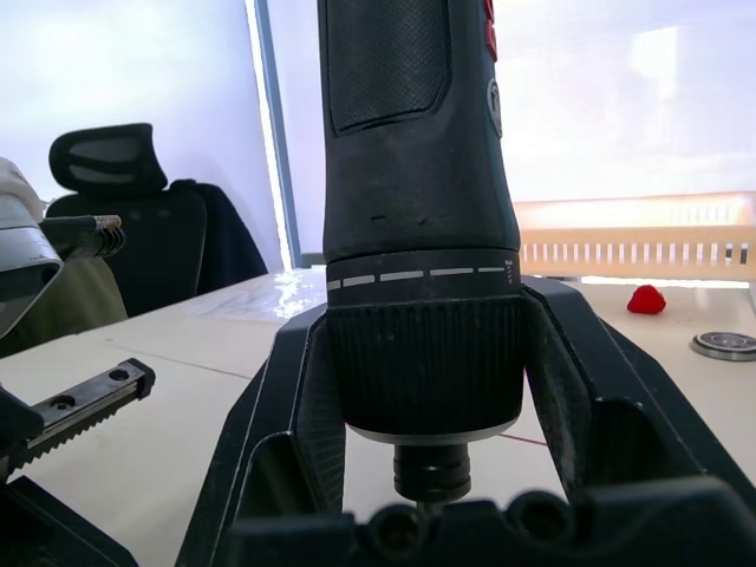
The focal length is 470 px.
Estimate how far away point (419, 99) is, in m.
0.079
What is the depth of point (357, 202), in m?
0.082
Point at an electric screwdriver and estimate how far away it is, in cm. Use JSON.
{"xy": [421, 239], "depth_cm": 7.7}
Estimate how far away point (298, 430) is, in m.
0.063
